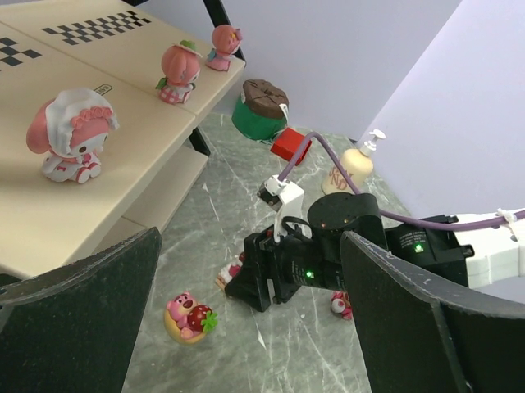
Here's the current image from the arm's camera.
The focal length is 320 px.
What's the distance to the round pink plastic figurine at pixel column 181, row 65 from the camera position?
Close to 12.3 in.
How broad is the round pink plastic figurine at pixel column 181, row 65?
Close to 1.4 in.
Okay, and how long is the round pink plastic figurine at pixel column 181, row 65?
Roughly 2.6 in at its longest.
how far away is the round pink yellow-topped toy at pixel column 190, row 319 from the camera in this shot
Looks like 15.1 in.
